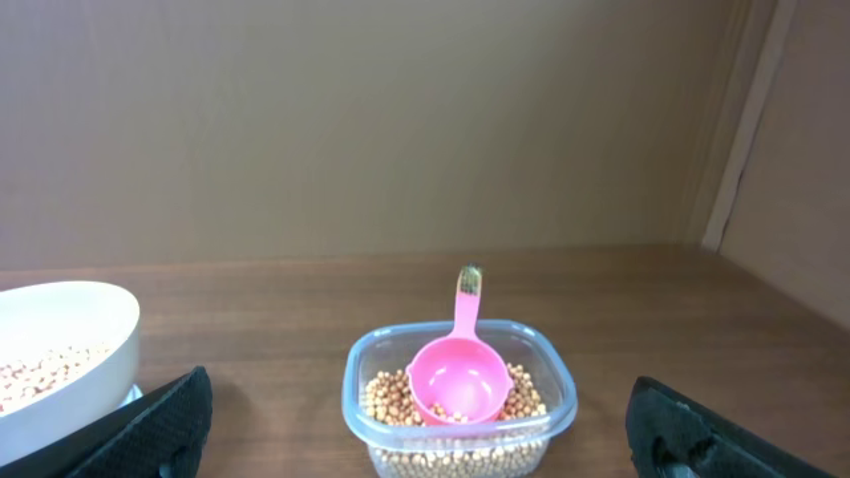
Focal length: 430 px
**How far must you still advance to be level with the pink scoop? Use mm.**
197 millimetres

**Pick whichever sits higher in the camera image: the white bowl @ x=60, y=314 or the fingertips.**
the white bowl @ x=60, y=314

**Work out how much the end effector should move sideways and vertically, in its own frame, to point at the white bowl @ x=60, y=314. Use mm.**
left 307 millimetres, down 137 millimetres

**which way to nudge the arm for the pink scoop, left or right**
right

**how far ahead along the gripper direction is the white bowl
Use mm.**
228 millimetres

